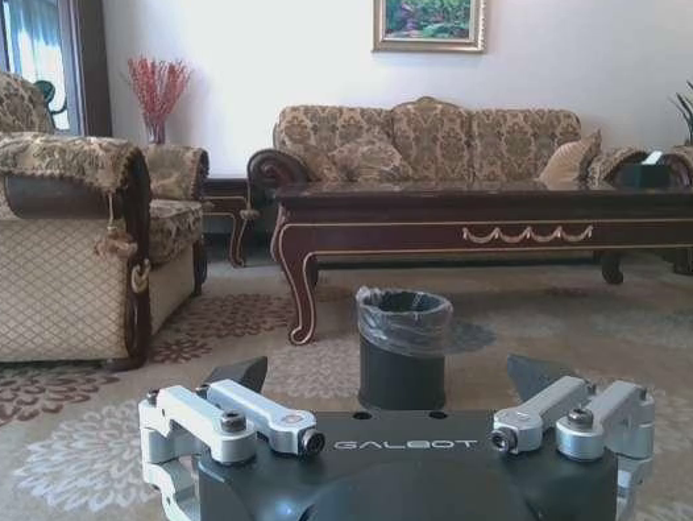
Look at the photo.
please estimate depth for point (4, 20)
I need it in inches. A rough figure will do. Looks like 121 inches.
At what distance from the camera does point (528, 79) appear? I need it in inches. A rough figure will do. I'd say 144 inches.
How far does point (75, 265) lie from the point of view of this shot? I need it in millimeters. Around 1439 millimeters.
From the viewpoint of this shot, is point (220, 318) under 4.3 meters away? yes
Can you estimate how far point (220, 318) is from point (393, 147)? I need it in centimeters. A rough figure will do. About 182 centimeters apart.
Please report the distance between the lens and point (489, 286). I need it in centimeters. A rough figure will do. It's about 252 centimeters away.
